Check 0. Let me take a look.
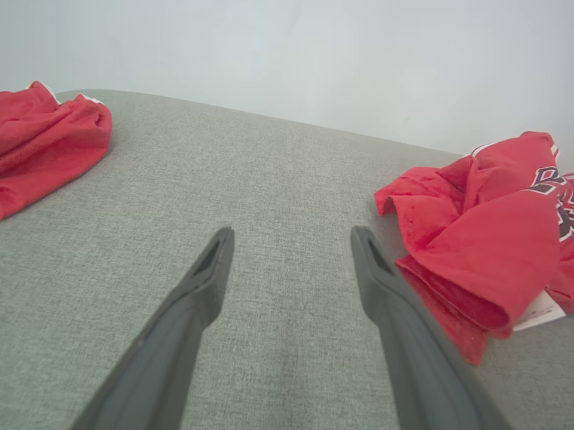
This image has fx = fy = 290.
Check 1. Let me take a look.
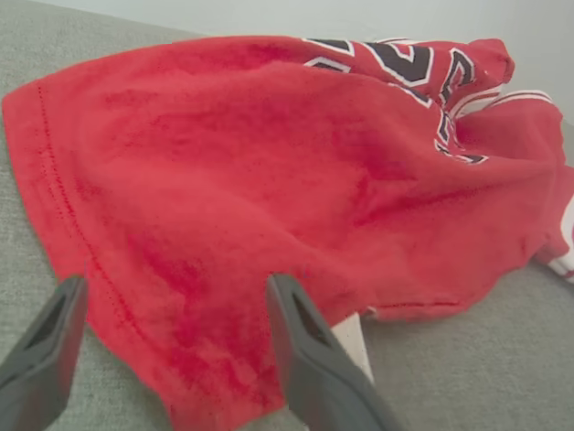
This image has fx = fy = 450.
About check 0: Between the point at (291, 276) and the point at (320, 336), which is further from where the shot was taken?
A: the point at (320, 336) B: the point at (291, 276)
B: the point at (291, 276)
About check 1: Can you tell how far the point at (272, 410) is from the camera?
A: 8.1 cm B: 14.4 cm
B: 14.4 cm
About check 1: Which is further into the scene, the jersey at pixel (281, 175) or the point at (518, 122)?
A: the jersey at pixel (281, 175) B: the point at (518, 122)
B: the point at (518, 122)
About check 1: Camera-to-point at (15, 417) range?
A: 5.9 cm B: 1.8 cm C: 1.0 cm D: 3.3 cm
A: 5.9 cm
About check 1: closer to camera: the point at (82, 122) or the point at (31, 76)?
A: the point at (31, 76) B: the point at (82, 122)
B: the point at (82, 122)
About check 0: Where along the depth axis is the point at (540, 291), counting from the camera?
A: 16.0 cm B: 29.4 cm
A: 16.0 cm
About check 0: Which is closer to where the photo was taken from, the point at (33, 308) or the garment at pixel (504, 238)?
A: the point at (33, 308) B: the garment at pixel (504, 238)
A: the point at (33, 308)
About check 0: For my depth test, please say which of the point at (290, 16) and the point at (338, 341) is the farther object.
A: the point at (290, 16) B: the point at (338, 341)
A: the point at (290, 16)
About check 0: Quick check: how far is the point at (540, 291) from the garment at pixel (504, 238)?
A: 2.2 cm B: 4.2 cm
B: 4.2 cm
